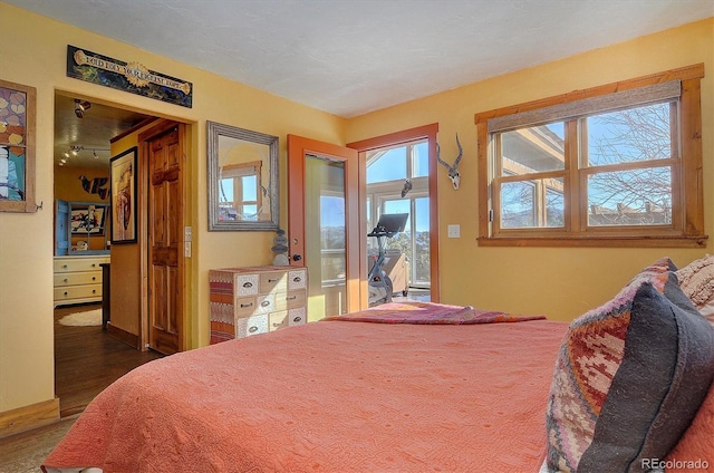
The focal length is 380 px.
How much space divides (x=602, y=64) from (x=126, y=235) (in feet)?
15.7

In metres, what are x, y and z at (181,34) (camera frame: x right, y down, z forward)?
(-1.21, -1.39, 2.59)

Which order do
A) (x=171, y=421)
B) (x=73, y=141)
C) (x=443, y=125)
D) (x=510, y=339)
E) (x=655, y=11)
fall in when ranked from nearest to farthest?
(x=171, y=421)
(x=510, y=339)
(x=655, y=11)
(x=443, y=125)
(x=73, y=141)

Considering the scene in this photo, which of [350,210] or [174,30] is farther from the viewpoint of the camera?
[350,210]

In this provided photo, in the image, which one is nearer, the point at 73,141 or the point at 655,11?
the point at 655,11

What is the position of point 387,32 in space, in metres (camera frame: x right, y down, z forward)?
(0.21, -1.41, 2.60)

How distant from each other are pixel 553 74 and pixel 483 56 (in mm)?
623

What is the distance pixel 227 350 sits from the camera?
1457mm

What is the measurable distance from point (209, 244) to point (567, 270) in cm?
295

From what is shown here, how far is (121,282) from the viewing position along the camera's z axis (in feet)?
14.3

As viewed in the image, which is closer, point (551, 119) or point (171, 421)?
point (171, 421)

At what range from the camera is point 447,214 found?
12.0ft

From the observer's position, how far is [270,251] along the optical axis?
12.1 ft

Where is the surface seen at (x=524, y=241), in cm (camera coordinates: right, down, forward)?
(142, 4, 319)

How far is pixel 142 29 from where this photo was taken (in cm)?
253

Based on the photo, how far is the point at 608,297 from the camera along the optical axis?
2770mm

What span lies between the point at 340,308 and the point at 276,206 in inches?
53.1

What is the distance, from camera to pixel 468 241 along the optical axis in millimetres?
3510

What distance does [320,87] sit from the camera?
140 inches

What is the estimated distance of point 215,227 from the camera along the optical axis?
326cm

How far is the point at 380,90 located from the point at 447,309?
2.38 meters

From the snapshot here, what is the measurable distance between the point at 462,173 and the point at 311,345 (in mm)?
2562

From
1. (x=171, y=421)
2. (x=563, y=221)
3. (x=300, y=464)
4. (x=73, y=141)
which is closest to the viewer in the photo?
(x=300, y=464)
